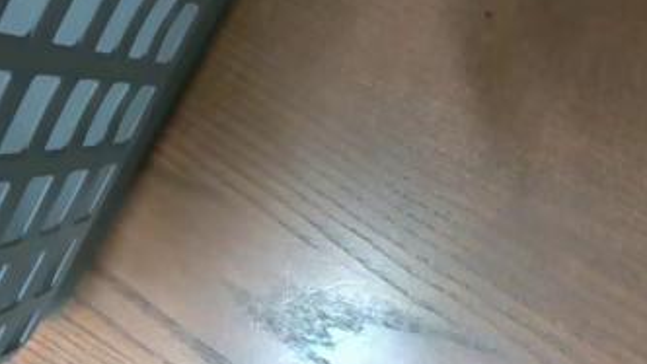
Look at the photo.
Need depth of point [608, 162] from the camera. I need it in centimetres. Just the number. Answer: 25.8
Estimate the camera's range to point [295, 127]. I need it in centimetres. Just the number. Answer: 28.9
Of point [380, 16] and point [184, 10], which lies nearer to the camera? Answer: point [184, 10]
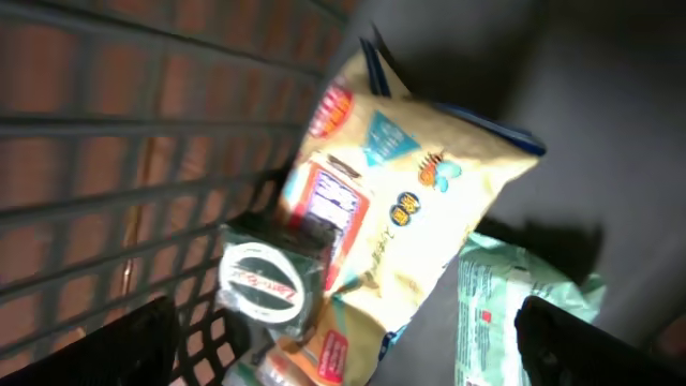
Need depth of point [300, 125] from the camera. I need it in centimetres. Just the number. Answer: 23.5
Estimate the camera's range to point [636, 135]. I need it in centimetres. Just the number. Answer: 17.2
Of point [259, 113] and point [133, 139], which lies nearer to the camera? Answer: point [133, 139]
